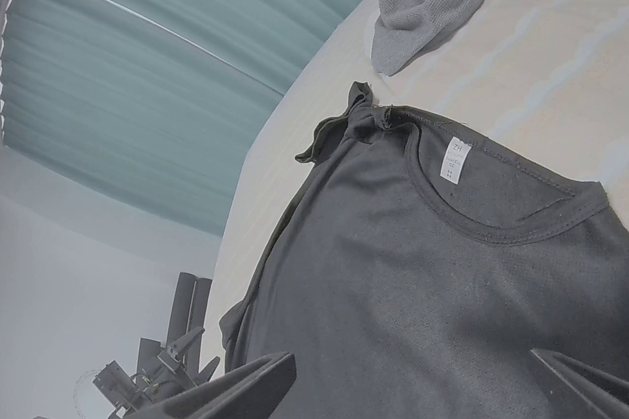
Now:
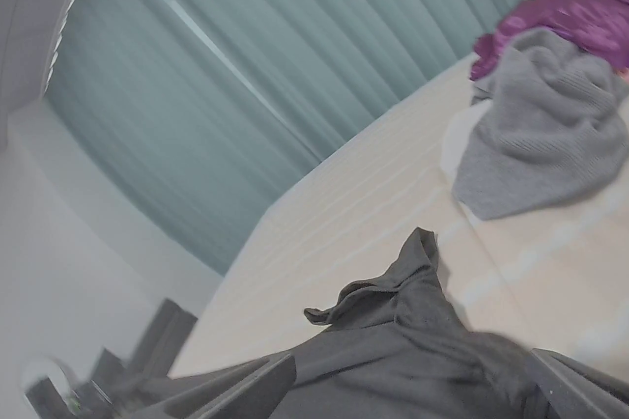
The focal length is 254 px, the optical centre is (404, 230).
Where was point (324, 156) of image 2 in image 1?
[285, 88]
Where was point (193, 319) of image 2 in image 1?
[209, 281]
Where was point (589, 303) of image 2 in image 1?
[439, 89]
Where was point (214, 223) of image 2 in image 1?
[202, 187]
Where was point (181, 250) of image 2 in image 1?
[179, 224]
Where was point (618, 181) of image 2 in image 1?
[467, 24]
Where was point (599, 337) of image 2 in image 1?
[442, 102]
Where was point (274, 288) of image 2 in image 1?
[269, 190]
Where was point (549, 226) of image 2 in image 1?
[424, 63]
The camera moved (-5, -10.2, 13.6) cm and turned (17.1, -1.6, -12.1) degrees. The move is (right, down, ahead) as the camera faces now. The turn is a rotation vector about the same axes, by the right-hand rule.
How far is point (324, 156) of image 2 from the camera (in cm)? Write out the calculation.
In image 1: (285, 88)
Lens distortion: too large to triangulate
Estimated depth ≈ 149.2 cm
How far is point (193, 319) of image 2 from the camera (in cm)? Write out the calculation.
In image 1: (209, 281)
Lens distortion: too large to triangulate
Estimated depth ≈ 168.3 cm
